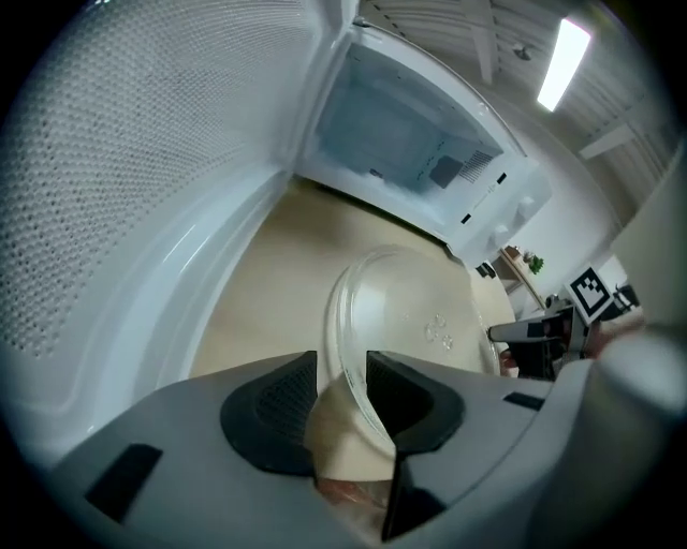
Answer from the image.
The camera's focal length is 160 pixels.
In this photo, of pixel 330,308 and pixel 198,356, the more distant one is pixel 330,308.
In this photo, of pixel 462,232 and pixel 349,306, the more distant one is pixel 462,232.
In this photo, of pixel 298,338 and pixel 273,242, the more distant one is pixel 273,242.
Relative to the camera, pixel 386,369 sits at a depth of 0.07 metres.
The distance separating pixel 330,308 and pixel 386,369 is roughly 0.08 metres.
